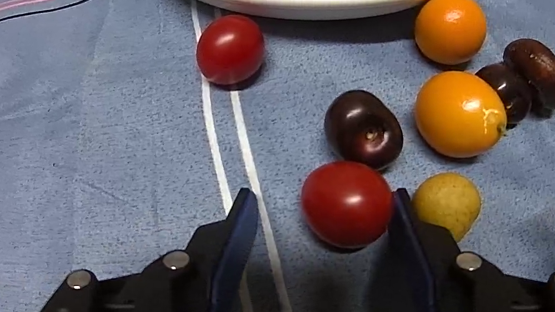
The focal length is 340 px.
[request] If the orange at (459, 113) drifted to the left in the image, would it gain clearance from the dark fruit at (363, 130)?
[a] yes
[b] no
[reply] [b]
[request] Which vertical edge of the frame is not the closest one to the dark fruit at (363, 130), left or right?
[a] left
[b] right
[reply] [a]
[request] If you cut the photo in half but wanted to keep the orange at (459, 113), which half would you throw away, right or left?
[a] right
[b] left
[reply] [b]
